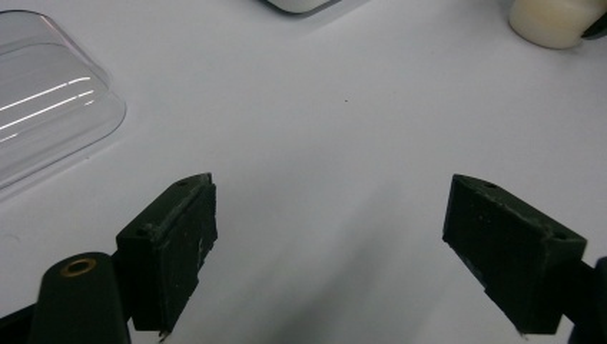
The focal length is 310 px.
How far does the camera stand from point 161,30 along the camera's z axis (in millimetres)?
219

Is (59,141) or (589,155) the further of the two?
(589,155)

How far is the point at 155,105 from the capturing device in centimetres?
18.2

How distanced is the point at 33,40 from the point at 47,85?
0.043 metres

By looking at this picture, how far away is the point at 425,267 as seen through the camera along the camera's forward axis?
5.83 inches

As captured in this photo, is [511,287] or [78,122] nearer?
[511,287]

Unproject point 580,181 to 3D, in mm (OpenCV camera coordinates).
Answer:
(170, 6, 189)

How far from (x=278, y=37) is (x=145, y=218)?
0.196 m

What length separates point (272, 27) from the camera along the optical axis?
0.774 feet

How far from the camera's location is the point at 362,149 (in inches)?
7.17

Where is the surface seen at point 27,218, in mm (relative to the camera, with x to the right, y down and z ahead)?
(-124, 21, 139)

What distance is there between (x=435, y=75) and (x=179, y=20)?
19.3cm

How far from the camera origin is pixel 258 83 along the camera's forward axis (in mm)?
202

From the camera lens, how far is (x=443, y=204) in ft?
0.553

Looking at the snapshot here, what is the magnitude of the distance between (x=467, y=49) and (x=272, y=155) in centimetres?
19.3

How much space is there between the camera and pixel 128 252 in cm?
6.3

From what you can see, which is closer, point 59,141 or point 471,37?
point 59,141
